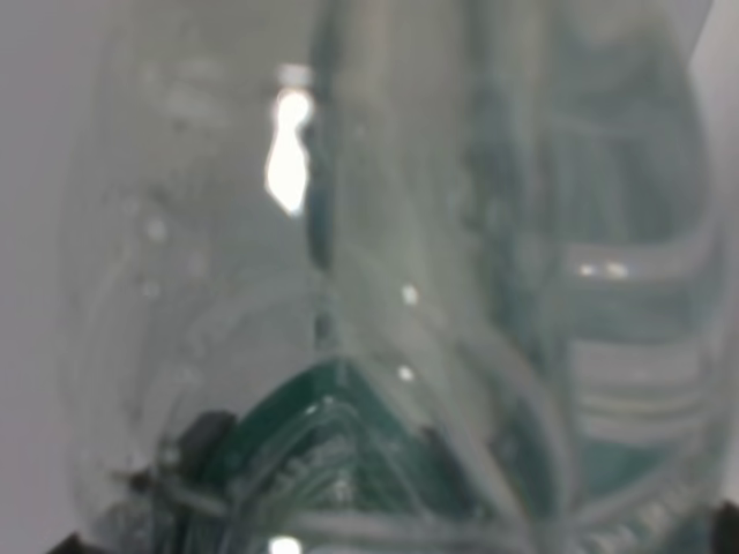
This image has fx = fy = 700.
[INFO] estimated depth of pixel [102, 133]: 288mm
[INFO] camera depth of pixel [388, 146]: 299mm
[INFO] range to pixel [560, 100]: 308mm
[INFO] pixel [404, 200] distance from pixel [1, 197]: 160mm
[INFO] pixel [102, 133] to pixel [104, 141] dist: 3mm
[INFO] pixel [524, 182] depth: 305mm
